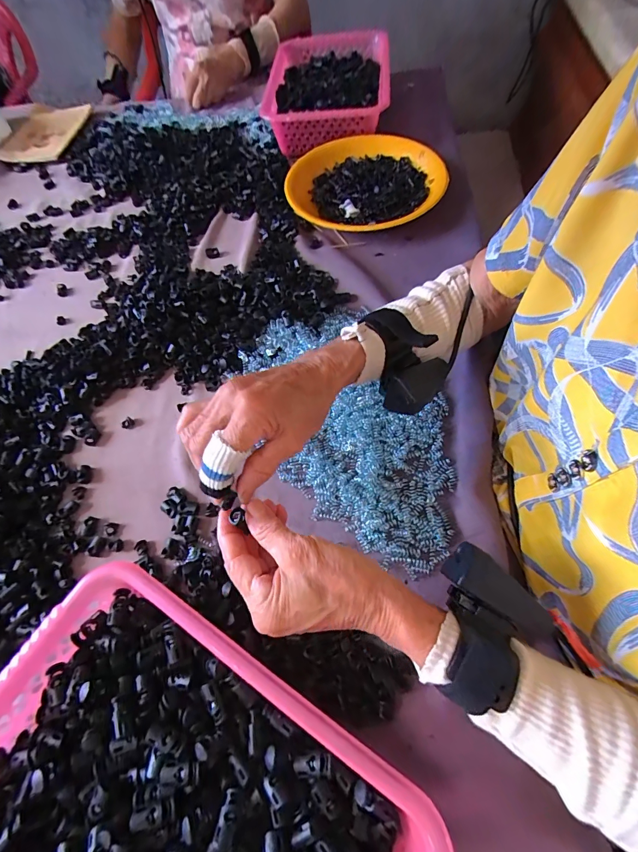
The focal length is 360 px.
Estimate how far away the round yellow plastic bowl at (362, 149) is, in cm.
58.1
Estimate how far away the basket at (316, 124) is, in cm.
69.1
